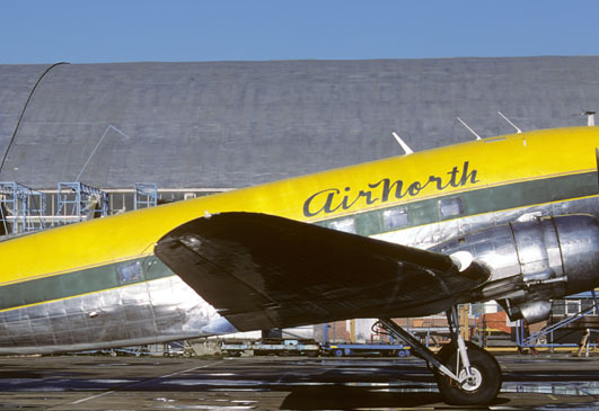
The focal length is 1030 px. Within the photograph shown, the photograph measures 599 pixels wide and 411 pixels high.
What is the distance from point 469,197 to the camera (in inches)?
857

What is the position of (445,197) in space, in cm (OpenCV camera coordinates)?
(300, -15, 2184)

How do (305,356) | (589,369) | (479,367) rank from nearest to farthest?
(479,367), (589,369), (305,356)

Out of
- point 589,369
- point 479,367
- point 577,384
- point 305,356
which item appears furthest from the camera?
point 305,356

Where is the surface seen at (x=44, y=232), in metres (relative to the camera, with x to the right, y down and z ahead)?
(-5.82, 0.61, 23.11)

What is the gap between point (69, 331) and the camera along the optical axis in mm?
22183

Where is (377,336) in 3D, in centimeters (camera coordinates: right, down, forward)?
(466, 787, 6219)

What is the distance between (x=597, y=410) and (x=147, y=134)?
59487 millimetres

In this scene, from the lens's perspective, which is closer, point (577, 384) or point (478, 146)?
point (478, 146)

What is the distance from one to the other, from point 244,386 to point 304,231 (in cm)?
1086

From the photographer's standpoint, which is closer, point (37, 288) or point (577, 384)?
point (37, 288)

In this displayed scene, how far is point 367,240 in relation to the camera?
18832 mm

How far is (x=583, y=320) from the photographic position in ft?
203

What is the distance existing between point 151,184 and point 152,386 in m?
43.6

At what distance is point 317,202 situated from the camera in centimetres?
2215

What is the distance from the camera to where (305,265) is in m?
20.0

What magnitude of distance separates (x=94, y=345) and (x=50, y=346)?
1059 millimetres

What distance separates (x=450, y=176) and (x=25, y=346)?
32.9 feet

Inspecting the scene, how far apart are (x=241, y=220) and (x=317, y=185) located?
17.2 feet

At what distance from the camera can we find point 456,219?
71.1ft

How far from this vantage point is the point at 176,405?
21.8 m

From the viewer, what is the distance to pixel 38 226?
229ft

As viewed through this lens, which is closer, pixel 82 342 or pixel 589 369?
pixel 82 342
